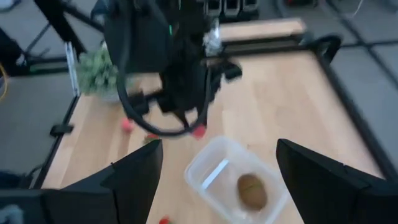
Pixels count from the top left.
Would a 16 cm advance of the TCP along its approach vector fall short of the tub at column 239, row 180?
yes

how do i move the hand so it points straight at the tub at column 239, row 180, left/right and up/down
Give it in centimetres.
right by 6.5 cm, then down by 19.9 cm

